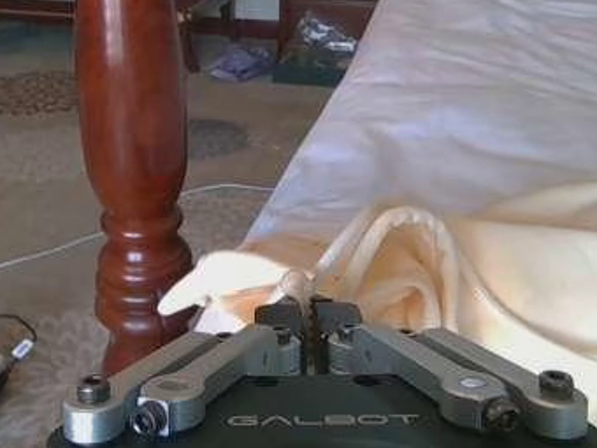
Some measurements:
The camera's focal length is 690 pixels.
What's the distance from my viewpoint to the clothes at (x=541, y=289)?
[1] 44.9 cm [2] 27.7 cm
2
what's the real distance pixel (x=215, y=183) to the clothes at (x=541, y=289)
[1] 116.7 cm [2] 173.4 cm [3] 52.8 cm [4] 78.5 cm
2
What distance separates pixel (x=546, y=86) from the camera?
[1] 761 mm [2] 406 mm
1
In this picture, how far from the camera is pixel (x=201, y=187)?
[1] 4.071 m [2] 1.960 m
2
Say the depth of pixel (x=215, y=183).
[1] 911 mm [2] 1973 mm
2
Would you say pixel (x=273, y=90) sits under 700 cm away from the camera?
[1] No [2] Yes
2
